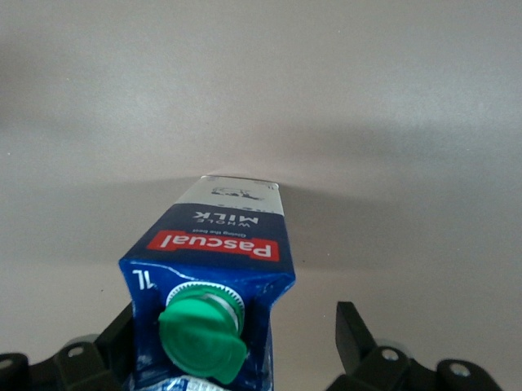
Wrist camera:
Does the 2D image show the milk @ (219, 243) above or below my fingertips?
above
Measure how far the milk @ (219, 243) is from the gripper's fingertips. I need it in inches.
around 1.8 in
